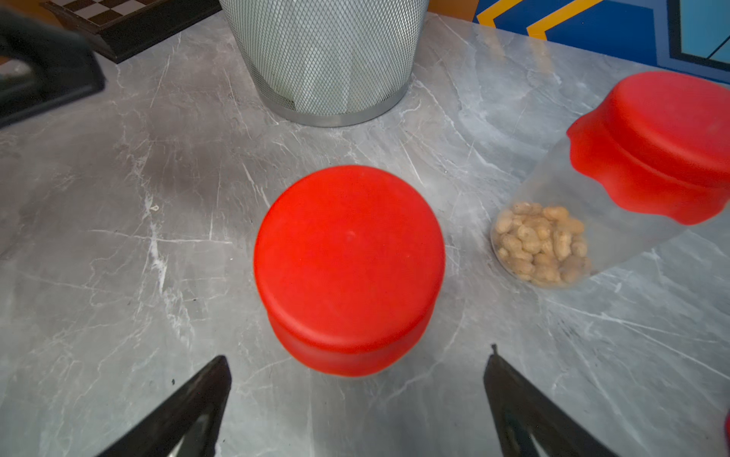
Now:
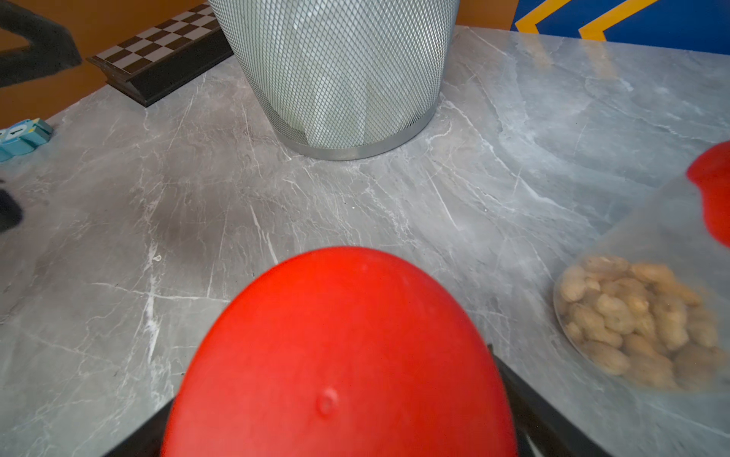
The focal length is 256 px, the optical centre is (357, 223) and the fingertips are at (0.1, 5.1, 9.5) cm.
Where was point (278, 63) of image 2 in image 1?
[275, 31]
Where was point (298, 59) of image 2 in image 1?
[294, 29]
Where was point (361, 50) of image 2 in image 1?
[350, 27]
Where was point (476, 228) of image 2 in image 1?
[438, 185]
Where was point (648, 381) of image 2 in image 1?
[544, 278]
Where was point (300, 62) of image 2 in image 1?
[296, 32]
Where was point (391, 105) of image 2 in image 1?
[372, 79]
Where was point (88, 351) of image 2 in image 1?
[96, 287]
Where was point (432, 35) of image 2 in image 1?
[408, 20]
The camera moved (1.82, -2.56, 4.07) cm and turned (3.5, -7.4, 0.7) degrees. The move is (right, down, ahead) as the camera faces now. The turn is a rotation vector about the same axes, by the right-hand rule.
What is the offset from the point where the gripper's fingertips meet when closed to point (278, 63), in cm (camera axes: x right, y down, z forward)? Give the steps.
Match in image 1: (275, 31)
Lens distortion: small
With the camera's turn undone = (275, 31) rotated by (-3.5, 7.4, -0.7) degrees = (311, 61)
Disparity in x = 311 − 278 = 33 px
Pixels from centre = 311 − 357 = -46 px
Depth = (focal length × move right − pixels from centre × move ahead) / disparity = (256 × 1.82 − (-46) × 4.07) / 33 = (465.92 − (-187.22)) / 33 = 653.14 / 33 = 19.8 cm
Right of the camera ≈ -6.1 cm
Down from the camera ≈ -11.5 cm
From the fingertips = (right, down, depth) − fingertips = (-6.1, -11.5, 19.8) − (0.1, 5.1, 9.5) = (-6.2, -16.6, 10.3) cm
Would closing now pinch that exact spot? no
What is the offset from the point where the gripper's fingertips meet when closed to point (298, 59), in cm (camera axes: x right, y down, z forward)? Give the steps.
Match in image 1: (294, 29)
Lens distortion: small
With the camera's turn undone = (294, 29) rotated by (-3.5, 7.4, -0.7) degrees = (328, 57)
Disparity in x = 328 − 298 = 30 px
Pixels from centre = 328 − 357 = -29 px
Depth = (focal length × move right − pixels from centre × move ahead) / disparity = (256 × 1.82 − (-29) × 4.07) / 30 = (465.92 − (-118.03)) / 30 = 583.95 / 30 = 19.5 cm
Right of the camera ≈ -4.5 cm
Down from the camera ≈ -11.6 cm
From the fingertips = (right, down, depth) − fingertips = (-4.5, -11.6, 19.5) − (0.1, 5.1, 9.5) = (-4.6, -16.7, 10.0) cm
Would closing now pinch that exact spot? no
